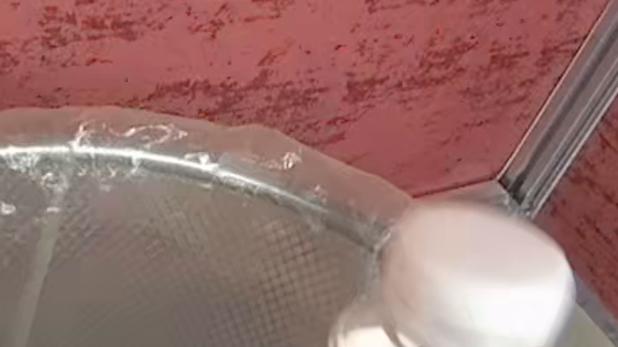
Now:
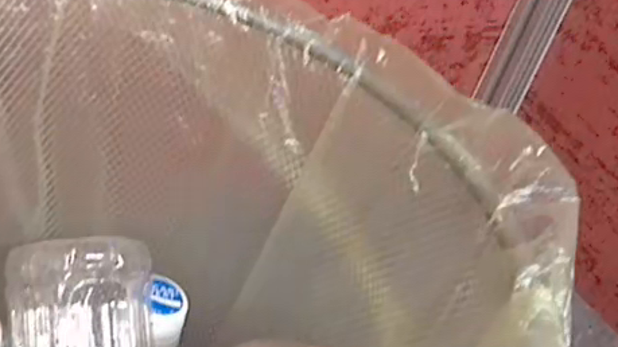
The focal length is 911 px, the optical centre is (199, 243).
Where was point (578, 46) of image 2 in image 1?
out of view
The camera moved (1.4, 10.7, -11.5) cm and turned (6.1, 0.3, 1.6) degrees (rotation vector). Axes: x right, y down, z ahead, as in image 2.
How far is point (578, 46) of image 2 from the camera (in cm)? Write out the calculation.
Match in image 1: out of view, so can't triangulate
Estimated depth: about 82.8 cm
